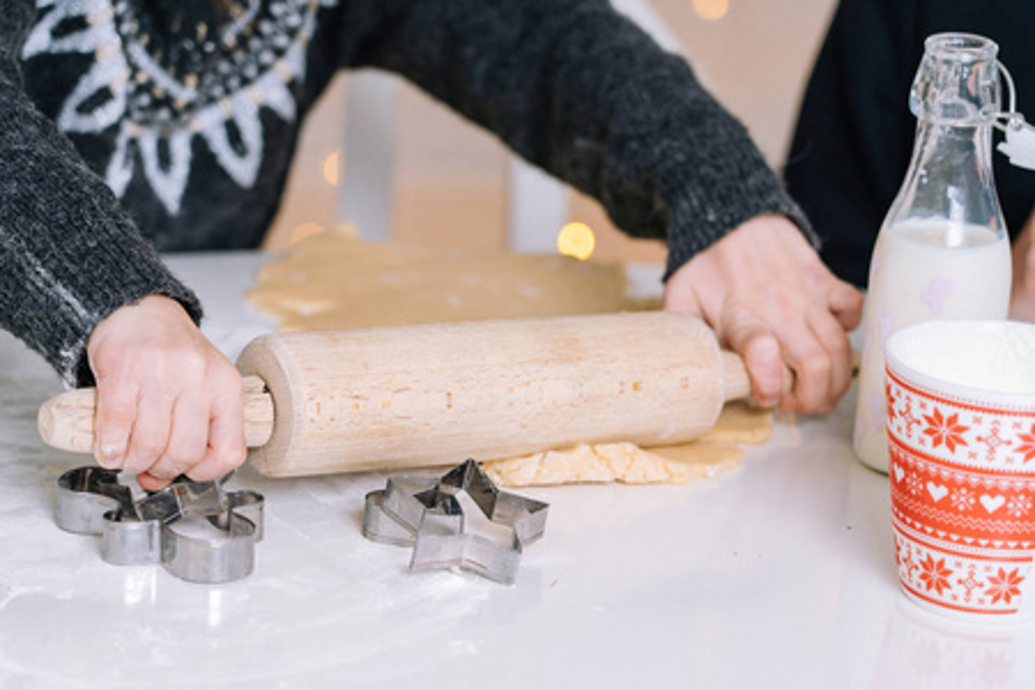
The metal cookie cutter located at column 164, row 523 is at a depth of 1.010 m.
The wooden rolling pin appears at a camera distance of 1.084 m.
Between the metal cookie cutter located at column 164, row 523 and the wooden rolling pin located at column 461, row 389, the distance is 0.173 m.
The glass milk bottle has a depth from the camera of 1.111 m.
